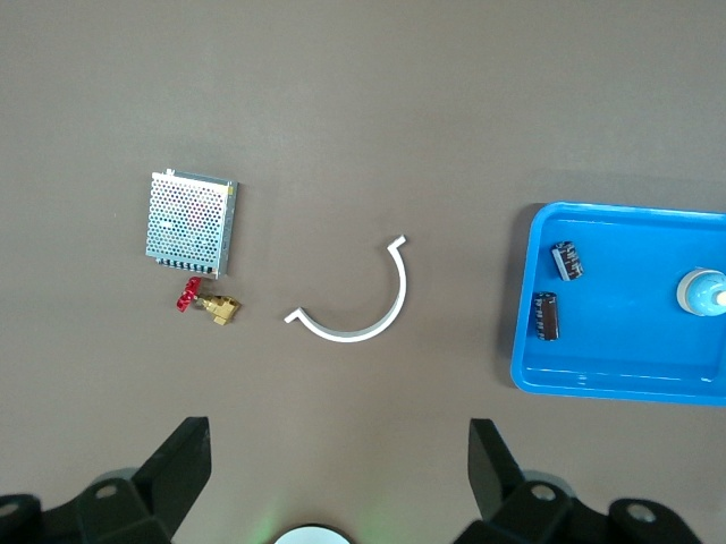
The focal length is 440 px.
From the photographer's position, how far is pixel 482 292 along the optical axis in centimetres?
61.2

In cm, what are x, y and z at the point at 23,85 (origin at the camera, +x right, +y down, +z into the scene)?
(-45.1, -25.1, 57.3)

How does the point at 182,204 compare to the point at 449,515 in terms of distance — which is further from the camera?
the point at 449,515

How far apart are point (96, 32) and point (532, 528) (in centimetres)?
70.6

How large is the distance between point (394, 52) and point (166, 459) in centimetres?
55.7

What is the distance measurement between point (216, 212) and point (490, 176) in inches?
14.23

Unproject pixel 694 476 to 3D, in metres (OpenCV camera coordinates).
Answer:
(0.495, 0.302, 0.658)

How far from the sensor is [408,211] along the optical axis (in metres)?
0.593

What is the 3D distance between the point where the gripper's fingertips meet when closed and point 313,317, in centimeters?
46.6

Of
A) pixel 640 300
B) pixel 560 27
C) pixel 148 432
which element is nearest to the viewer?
pixel 560 27

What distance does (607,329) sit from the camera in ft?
2.022

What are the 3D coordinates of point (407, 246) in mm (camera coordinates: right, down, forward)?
(56, -42, 602)

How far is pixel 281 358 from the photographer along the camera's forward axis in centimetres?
63.8

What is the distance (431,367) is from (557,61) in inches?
17.25

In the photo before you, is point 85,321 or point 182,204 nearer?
point 182,204

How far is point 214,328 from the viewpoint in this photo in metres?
0.631

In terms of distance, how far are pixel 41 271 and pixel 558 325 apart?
0.738 meters

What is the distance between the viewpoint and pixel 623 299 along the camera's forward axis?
0.607m

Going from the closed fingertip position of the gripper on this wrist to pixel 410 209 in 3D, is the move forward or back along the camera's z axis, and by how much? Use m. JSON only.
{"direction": "forward", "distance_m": 0.428}

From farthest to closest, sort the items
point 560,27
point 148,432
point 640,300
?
point 148,432
point 640,300
point 560,27

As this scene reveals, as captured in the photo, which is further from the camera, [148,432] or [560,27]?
[148,432]

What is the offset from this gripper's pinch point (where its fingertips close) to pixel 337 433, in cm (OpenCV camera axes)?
(-3.3, 17.3, 49.4)

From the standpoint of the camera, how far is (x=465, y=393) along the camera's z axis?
0.641 m

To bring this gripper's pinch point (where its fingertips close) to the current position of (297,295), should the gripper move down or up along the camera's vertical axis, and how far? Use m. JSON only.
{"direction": "up", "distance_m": 0.036}

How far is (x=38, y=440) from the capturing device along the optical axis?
0.672 meters

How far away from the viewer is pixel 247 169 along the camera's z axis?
0.588 metres

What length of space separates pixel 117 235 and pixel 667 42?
2.505 ft
